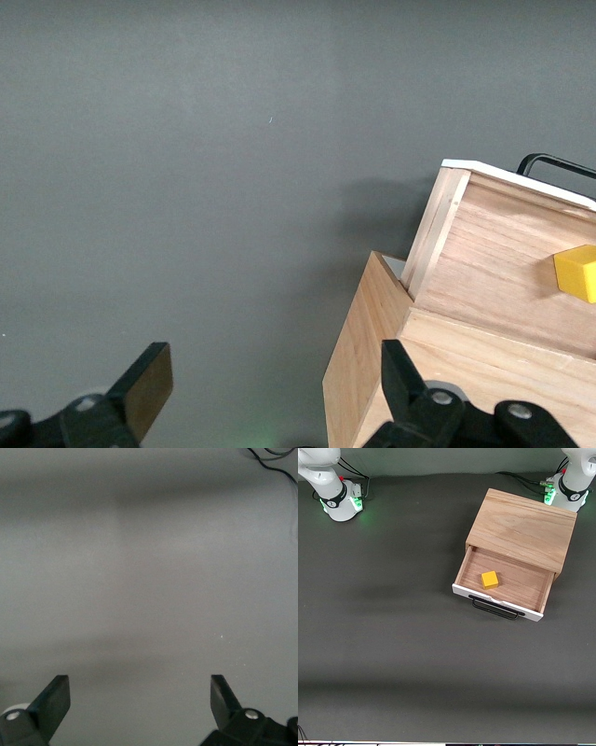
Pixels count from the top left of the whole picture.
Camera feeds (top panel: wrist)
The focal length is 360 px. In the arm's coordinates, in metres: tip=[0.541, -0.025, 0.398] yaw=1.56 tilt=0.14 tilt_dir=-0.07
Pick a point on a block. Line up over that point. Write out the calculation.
Block: at (578, 272)
Where the gripper would land: (295, 209)
Offset right in the image ≈ 0.327 m
Offset up in the image ≈ -0.049 m
Image right, in the arm's axes = (cos(yaw), sin(yaw)) = (cos(1.56), sin(1.56)) = (0.011, 1.000)
Image up, in the arm's axes = (-sin(yaw), cos(yaw)) = (-1.000, 0.011)
Move = offset right · image right + offset up · image up = 0.327 · (0.011, 1.000) + (-0.049) · (-1.000, 0.011) = (0.053, 0.326) m
Goal = tip + move = (0.541, -0.025) + (0.053, 0.326) = (0.594, 0.301) m
Distance to move = √(0.053² + 0.326²) = 0.330 m
Lined up to begin with (within 0.02 m)? 0.330 ≥ 0.02, so no
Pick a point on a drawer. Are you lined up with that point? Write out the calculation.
Drawer: at (503, 272)
Where the gripper would land: (295, 209)
Offset right in the image ≈ 0.264 m
Offset up in the image ≈ -0.063 m
Image right, in the arm's axes = (cos(yaw), sin(yaw)) = (cos(1.56), sin(1.56)) = (0.011, 1.000)
Image up, in the arm's axes = (-sin(yaw), cos(yaw)) = (-1.000, 0.011)
Move = offset right · image right + offset up · image up = 0.264 · (0.011, 1.000) + (-0.063) · (-1.000, 0.011) = (0.066, 0.263) m
Goal = tip + move = (0.541, -0.025) + (0.066, 0.263) = (0.607, 0.238) m
Distance to move = √(0.066² + 0.263²) = 0.271 m
Lined up (within 0.02 m)? 0.271 ≥ 0.02, so no
